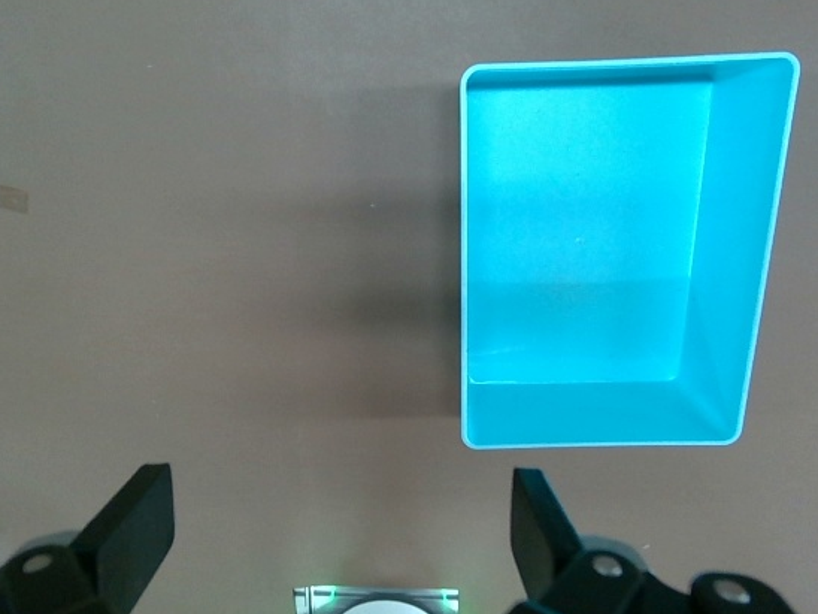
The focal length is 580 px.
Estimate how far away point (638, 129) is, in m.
0.52
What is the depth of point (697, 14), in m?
0.49
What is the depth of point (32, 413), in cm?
63.3
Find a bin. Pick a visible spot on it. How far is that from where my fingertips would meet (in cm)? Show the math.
Where the fingertips would meet: at (347, 483), depth ≈ 16.4 cm
Bin: at (605, 250), depth ≈ 55.3 cm
Forward = object depth − fingertip depth = 55.3 − 16.4 = 38.9 cm
Right of the fingertips ≈ 22.1 cm
Down from the fingertips ≈ -8.1 cm
Total distance = √(forward² + right² + down²) = √(38.9² + 22.1² + (-8.1)²) = 45.5 cm
